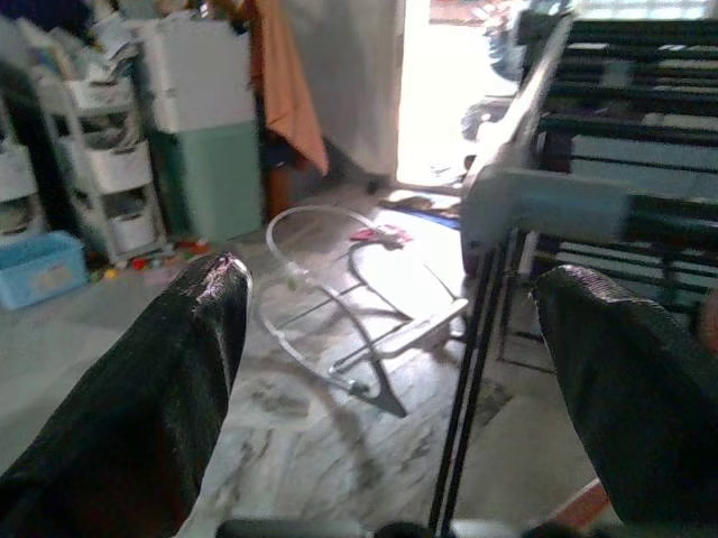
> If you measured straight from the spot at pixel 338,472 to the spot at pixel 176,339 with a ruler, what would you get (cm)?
About 105.6 cm apart.
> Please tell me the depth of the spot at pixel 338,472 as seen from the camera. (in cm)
Depth: 102.1 cm.
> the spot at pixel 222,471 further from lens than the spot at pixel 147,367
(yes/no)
yes
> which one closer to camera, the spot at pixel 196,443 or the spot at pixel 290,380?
Closer: the spot at pixel 196,443
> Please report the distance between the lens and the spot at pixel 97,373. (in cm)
6.5 cm.
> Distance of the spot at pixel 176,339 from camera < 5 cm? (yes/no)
no
